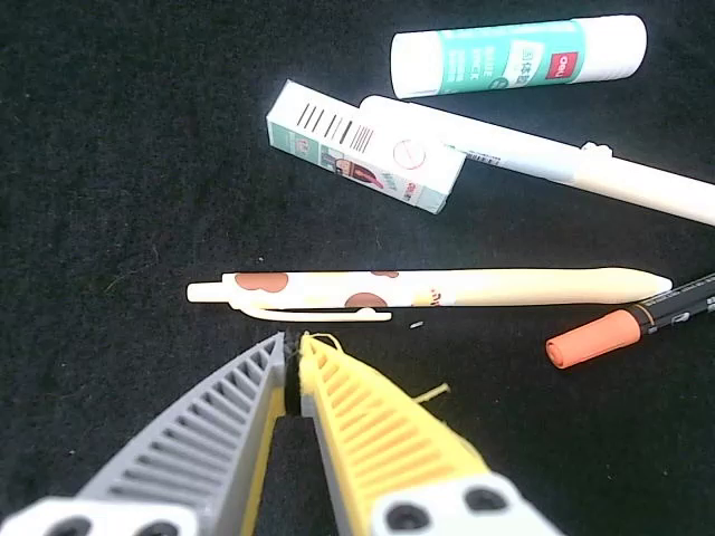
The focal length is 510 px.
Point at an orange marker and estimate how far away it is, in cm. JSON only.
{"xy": [626, 328], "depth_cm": 15.5}
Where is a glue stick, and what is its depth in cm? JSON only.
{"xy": [518, 58], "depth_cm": 17.4}
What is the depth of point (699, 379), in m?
0.157
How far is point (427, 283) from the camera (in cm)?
15.5
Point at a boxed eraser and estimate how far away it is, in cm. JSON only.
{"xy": [363, 146], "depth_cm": 16.1}
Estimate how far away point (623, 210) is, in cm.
17.2
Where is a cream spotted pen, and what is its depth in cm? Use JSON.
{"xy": [447, 288], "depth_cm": 15.5}
